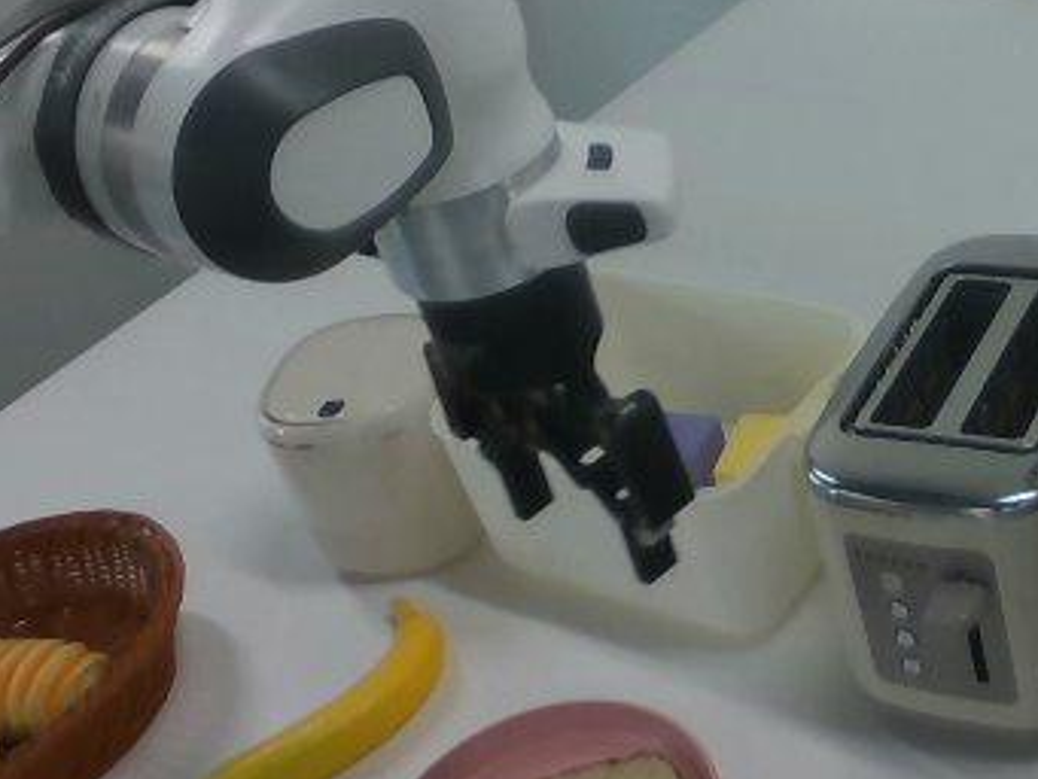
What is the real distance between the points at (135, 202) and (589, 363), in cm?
21.5
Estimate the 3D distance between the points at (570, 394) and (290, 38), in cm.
21.4
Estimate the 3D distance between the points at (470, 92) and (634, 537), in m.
0.227
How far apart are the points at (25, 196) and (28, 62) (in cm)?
5.1
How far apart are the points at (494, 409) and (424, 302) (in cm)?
7.1
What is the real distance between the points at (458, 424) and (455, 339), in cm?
11.9
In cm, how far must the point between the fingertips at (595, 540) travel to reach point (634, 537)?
5.8
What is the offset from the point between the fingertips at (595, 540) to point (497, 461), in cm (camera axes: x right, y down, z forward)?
-4.8, -3.7, 1.0
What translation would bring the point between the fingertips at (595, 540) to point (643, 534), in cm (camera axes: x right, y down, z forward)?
2.6, -1.0, -5.8
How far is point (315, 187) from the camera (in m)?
0.655
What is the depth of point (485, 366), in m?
0.785
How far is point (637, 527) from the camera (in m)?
0.827
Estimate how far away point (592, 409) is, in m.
0.800
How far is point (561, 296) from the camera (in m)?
0.782
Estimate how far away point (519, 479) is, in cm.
90.0
